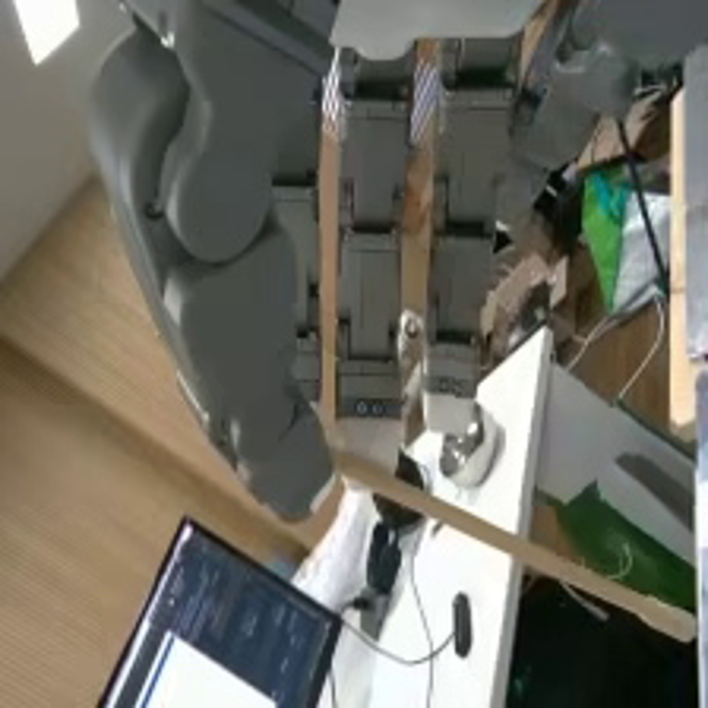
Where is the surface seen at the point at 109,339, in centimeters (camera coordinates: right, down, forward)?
(-138.7, -5.3, 239.3)

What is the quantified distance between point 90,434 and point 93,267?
724 mm

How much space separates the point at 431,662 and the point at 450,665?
5.1 cm

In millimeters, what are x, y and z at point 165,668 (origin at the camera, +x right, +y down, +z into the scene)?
(-326, 404, 727)

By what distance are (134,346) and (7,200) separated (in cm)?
79.4

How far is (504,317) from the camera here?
7.171 ft

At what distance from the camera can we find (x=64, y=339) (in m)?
2.332

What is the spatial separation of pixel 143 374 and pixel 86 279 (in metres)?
0.547

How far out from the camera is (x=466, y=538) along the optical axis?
2.178 feet

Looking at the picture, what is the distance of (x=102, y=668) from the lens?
2.120 m

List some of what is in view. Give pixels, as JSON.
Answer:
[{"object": "chopstick", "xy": [519, 545]}]

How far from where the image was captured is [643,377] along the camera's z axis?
1.487 metres

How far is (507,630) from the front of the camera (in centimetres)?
50.9

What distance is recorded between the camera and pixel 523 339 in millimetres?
2086

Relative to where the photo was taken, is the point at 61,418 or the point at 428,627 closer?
the point at 428,627

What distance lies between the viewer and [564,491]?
659mm

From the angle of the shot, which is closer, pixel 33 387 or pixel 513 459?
pixel 513 459

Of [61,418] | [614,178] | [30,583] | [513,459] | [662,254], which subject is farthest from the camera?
[61,418]
